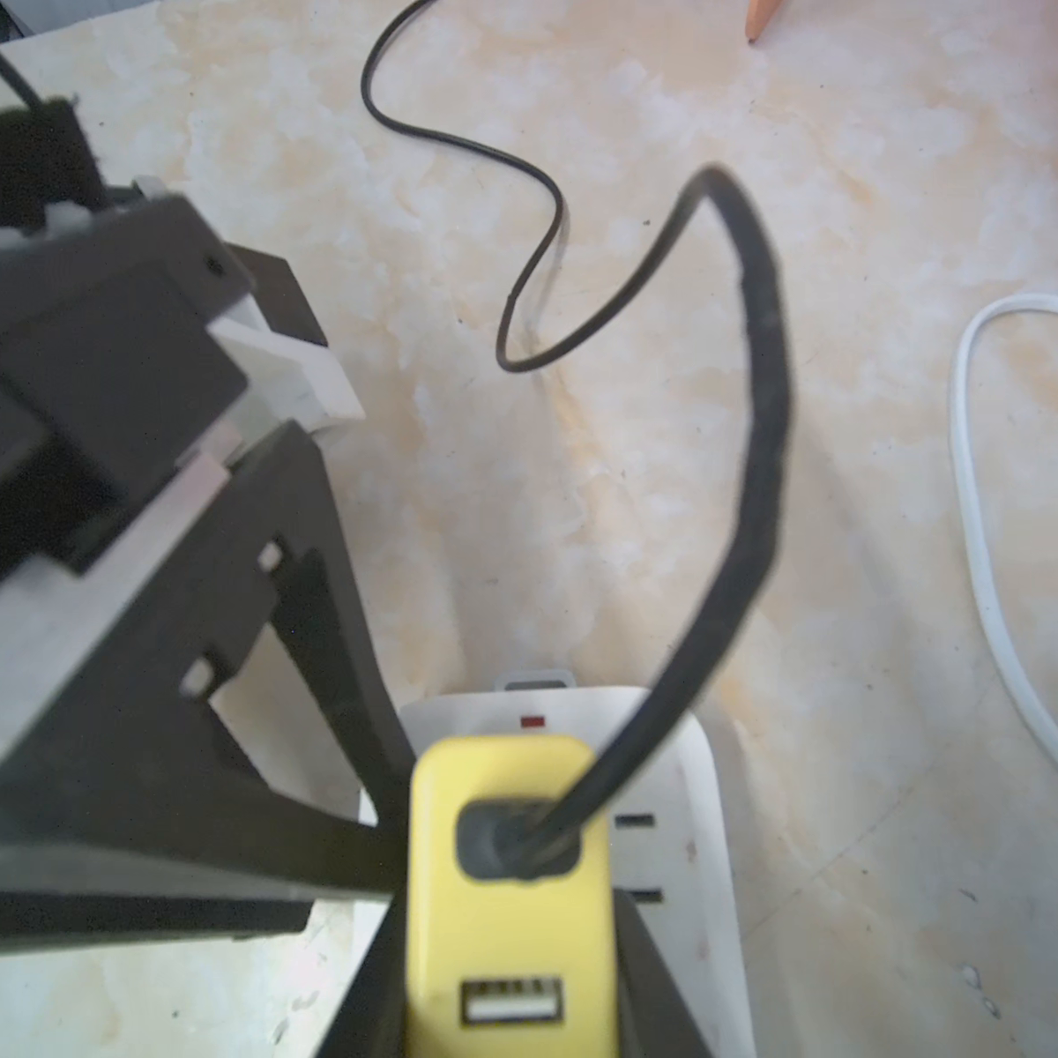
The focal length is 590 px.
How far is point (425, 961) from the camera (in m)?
0.070
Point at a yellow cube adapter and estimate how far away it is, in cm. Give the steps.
Pixel: (509, 945)
Edges: (407, 896), (611, 896)
Span in the image = 611 − 407 = 204 px
True span ≈ 2.5 cm
Distance from the camera = focal length × true span ÷ span in the image = 590 × 2.5 ÷ 204 = 7.2 cm
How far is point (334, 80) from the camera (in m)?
0.250
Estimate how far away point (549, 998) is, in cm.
6.9
